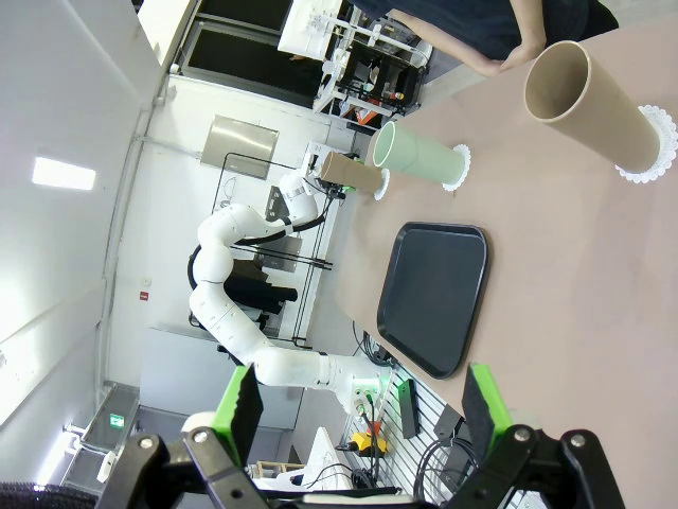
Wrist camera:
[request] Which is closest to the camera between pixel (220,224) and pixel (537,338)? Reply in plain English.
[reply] That would be pixel (537,338).
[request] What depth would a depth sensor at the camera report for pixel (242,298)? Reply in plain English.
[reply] About 428cm.
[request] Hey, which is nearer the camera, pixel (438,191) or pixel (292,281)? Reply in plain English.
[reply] It's pixel (438,191).
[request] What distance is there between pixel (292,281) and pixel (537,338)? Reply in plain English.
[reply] Around 434cm, point to point.
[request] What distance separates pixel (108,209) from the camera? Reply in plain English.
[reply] The depth is 359cm.
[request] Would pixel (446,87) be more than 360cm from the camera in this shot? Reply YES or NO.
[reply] NO
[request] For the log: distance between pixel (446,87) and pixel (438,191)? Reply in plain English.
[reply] That's roughly 230cm.
